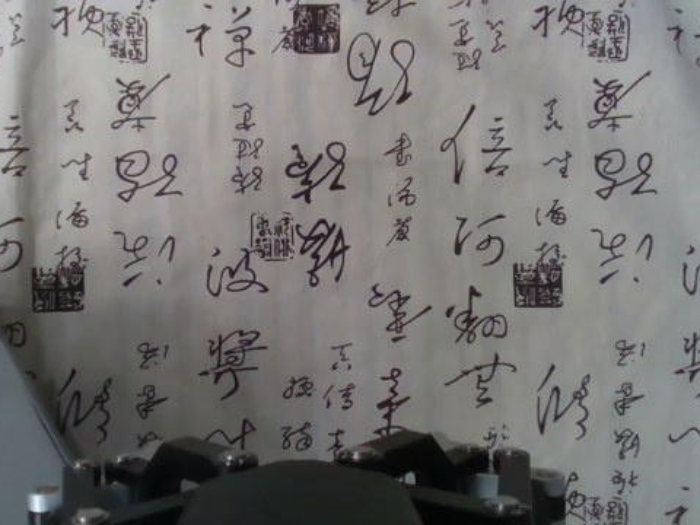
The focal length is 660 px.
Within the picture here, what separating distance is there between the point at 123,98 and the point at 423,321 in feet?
0.79

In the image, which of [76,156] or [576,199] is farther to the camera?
[576,199]

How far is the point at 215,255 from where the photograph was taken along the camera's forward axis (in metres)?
0.42

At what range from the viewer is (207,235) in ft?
1.37

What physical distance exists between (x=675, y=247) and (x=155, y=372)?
34.4 centimetres

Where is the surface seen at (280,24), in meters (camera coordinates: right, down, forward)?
(-0.044, -0.153, 0.420)

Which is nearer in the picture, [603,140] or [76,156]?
[76,156]

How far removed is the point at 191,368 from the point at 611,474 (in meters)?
0.28

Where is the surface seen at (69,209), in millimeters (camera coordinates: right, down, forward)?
(-179, -34, 410)

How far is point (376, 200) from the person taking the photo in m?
0.43

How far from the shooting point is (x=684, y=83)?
1.447ft

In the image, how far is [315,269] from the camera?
42.3 centimetres

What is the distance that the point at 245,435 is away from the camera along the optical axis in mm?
421

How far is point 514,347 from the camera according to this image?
433 mm

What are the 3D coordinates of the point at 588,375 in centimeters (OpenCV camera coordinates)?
(15.3, 7.3, 43.7)

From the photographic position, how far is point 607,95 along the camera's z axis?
1.436 ft

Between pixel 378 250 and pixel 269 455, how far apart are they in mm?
150

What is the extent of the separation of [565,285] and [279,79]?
0.744 ft

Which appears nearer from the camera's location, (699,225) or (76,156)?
(76,156)

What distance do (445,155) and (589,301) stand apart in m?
0.13

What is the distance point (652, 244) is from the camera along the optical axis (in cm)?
44.0
